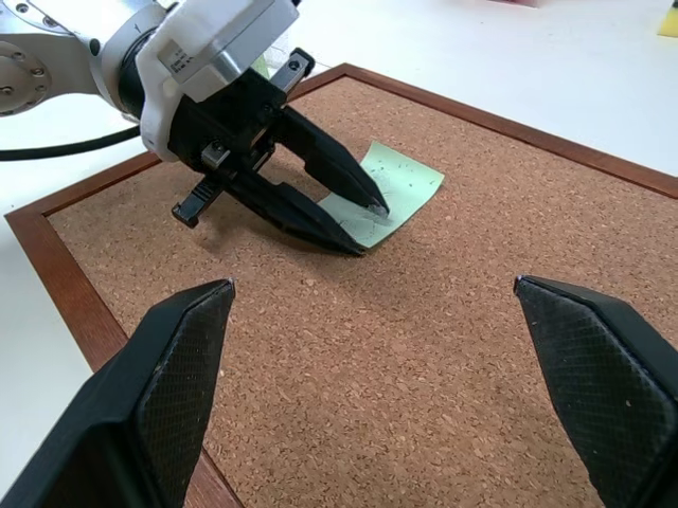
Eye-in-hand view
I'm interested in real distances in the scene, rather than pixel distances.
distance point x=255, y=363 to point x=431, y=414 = 7.3 cm
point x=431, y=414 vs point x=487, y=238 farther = point x=487, y=238
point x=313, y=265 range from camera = 20.9 cm
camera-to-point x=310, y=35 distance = 47.4 cm
